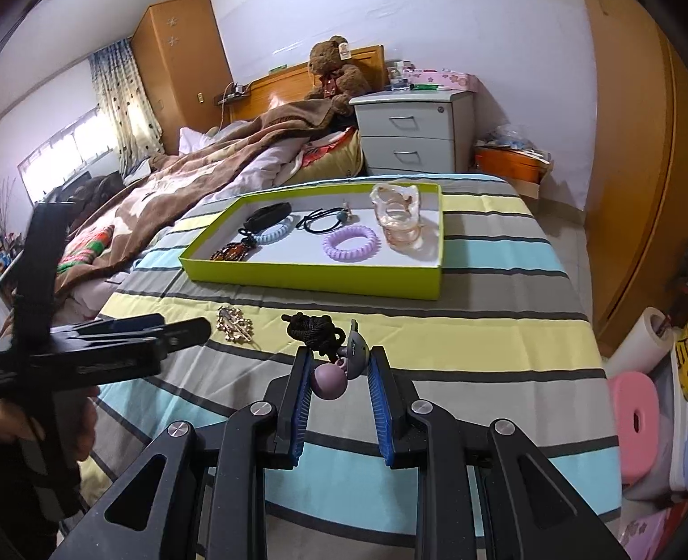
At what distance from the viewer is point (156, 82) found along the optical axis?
4.936 feet

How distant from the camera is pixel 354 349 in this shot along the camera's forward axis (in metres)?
0.112

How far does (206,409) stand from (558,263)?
12.98 inches

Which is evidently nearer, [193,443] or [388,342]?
[193,443]

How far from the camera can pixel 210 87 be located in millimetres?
1662

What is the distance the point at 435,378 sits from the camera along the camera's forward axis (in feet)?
0.526

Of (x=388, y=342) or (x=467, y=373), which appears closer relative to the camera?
(x=467, y=373)

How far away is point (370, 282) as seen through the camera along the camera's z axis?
0.699 feet

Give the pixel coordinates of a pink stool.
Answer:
(635, 411)

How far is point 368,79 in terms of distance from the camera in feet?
3.666

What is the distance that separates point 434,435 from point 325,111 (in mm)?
1290

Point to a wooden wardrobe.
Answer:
(639,164)

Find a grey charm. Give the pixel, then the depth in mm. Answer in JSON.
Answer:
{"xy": [358, 355], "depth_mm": 112}

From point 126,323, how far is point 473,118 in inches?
54.33

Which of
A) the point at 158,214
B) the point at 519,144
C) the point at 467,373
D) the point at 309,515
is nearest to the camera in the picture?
the point at 309,515

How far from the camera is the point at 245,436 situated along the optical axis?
0.062m

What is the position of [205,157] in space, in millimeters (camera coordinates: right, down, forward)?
(-701, -627, 1179)

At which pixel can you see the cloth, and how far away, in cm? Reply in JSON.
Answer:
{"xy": [280, 359], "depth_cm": 19.4}

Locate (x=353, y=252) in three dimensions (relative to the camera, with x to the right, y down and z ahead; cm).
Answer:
(0.9, -2.6, 25.8)

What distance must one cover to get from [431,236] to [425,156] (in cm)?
80.4

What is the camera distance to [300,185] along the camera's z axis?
1.447 feet
